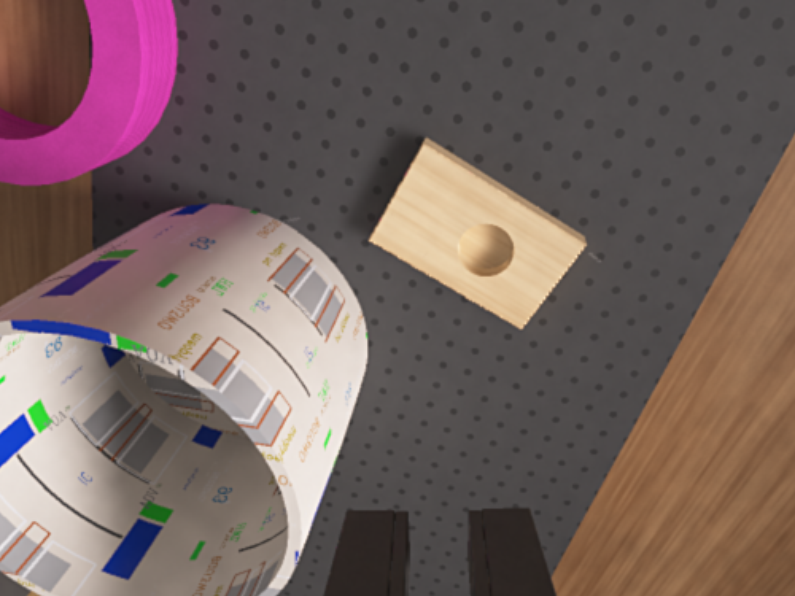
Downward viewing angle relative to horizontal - 63 deg
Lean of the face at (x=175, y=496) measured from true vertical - 1 deg
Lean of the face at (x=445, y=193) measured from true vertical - 90 deg
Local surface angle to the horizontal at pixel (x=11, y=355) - 90 deg
